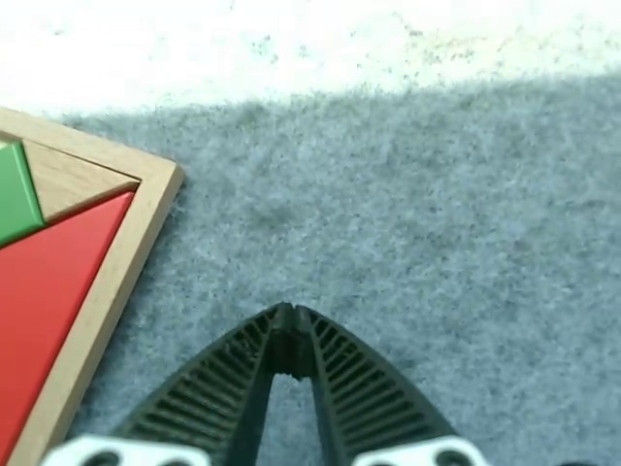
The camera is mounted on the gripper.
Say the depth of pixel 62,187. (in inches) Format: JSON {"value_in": 6.0}
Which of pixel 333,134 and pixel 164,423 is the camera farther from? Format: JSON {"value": "pixel 333,134"}
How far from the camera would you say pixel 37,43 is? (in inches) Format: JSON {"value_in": 7.0}
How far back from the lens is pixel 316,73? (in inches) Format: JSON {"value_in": 6.6}
